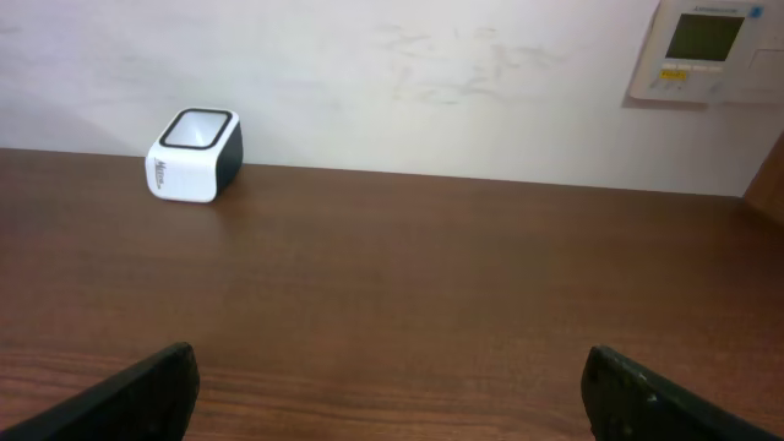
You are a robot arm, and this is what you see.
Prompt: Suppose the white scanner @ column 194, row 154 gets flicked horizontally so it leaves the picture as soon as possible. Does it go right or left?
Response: left

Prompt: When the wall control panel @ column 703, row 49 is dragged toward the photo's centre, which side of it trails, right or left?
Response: right

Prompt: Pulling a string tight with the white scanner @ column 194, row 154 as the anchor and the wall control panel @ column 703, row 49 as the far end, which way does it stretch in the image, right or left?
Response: right

